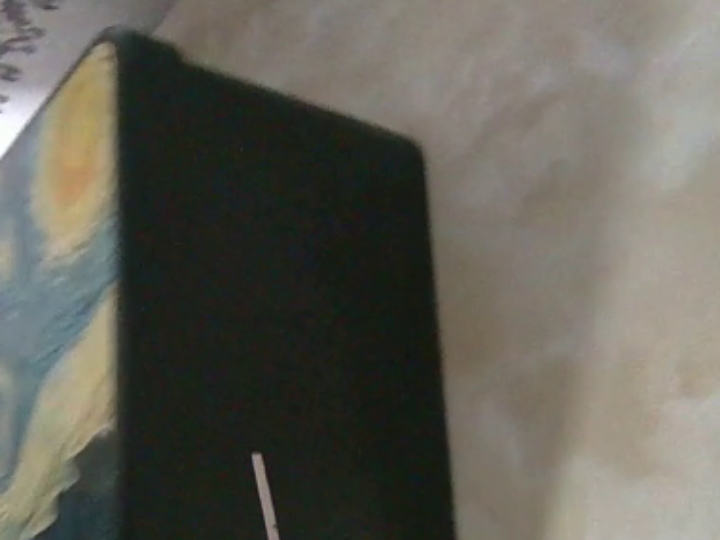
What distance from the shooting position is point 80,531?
0.425 feet

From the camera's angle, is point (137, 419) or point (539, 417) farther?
point (539, 417)

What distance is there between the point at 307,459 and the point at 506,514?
4.9 centimetres

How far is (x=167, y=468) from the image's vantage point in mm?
127

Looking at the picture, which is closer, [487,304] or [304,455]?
[304,455]

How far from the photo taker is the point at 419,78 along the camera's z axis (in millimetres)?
205

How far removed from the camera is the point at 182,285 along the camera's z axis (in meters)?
0.138

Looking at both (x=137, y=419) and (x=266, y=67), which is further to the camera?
(x=266, y=67)

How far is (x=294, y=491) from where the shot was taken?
143 millimetres

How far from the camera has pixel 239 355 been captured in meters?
0.143

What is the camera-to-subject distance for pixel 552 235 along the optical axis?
0.167 m

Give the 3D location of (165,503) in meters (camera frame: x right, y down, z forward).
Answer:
(-0.034, 0.041, 0.125)

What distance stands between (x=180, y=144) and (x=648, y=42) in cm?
9.5

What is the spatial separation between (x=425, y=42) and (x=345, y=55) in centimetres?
3.3

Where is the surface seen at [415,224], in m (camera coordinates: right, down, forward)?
(0.013, -0.011, 0.190)

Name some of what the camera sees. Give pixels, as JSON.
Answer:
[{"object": "key", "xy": [271, 529]}]

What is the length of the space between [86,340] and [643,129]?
0.382 ft

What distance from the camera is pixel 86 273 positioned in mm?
142
